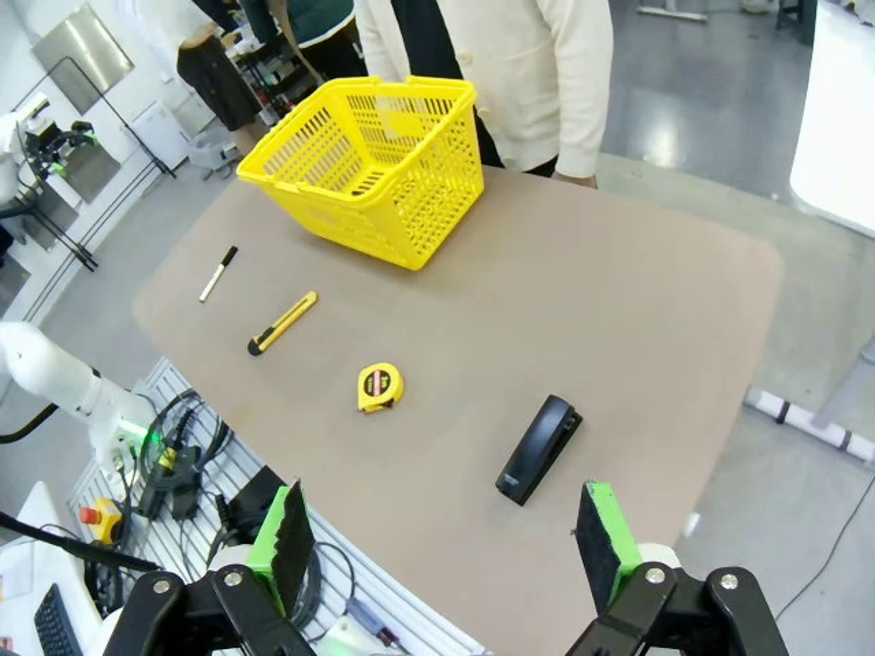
How long is the black stapler, measured along its longest visible side? A rough figure will do. Reply in plain English.
Around 11 cm long.
The black stapler or the yellow basket, which one's closer? Reply in plain English.
The black stapler is in front.
